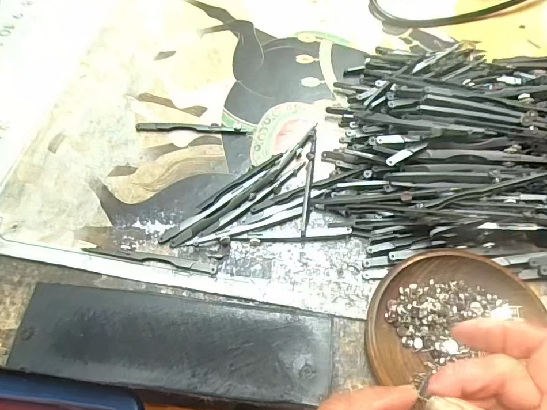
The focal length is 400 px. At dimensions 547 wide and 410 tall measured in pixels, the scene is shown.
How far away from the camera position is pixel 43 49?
427 millimetres

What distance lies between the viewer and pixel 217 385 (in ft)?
0.818

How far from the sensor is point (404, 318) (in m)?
0.262

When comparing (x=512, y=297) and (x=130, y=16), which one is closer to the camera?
(x=512, y=297)

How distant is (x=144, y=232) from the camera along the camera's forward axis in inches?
12.46

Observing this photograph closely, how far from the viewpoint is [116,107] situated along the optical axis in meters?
0.381

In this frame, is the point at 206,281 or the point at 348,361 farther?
the point at 206,281

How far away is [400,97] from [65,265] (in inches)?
11.38

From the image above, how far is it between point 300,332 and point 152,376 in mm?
99

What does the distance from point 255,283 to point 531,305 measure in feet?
0.606

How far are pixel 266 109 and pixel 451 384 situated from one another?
0.886ft

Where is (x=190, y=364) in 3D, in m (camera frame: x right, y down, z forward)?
(-0.054, 0.103, 0.256)

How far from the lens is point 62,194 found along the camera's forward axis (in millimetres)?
335

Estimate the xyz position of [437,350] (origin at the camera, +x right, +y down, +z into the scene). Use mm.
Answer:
(106, 95, 257)

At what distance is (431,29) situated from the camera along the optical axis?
41.7 cm

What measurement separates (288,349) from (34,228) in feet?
0.735

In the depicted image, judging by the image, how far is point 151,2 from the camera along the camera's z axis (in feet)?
1.509

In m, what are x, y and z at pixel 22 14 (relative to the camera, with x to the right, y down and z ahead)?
(-0.291, -0.221, 0.458)

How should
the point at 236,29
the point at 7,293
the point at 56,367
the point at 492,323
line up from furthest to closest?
the point at 236,29 > the point at 7,293 > the point at 56,367 > the point at 492,323

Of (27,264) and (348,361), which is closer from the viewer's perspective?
(348,361)

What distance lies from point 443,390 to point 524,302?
0.360ft

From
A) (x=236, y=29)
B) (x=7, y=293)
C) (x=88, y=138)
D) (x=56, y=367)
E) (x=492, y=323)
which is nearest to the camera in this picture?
(x=492, y=323)

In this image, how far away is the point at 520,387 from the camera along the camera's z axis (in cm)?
18.3
